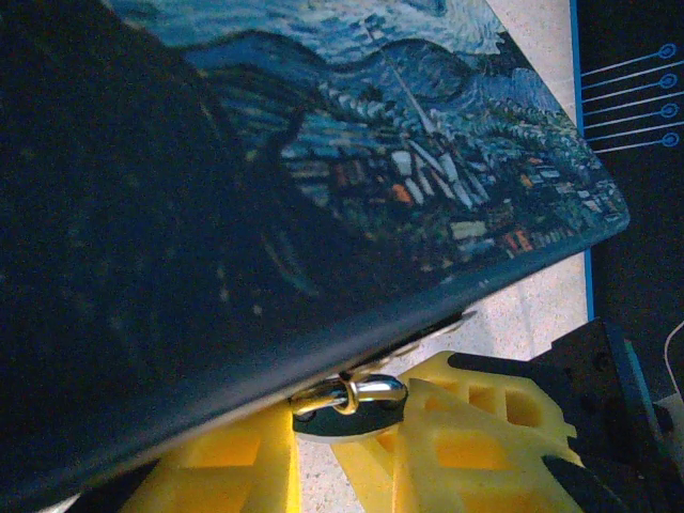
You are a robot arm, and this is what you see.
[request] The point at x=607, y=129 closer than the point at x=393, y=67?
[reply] No.
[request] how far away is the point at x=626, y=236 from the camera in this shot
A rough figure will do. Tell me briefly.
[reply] The depth is 57 centimetres.
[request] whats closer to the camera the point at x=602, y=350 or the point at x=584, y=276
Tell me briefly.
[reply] The point at x=602, y=350, it seems.
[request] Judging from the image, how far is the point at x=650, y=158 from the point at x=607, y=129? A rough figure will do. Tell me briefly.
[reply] Close to 7 centimetres.
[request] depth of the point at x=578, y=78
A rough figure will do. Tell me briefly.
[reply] That's 57 centimetres.
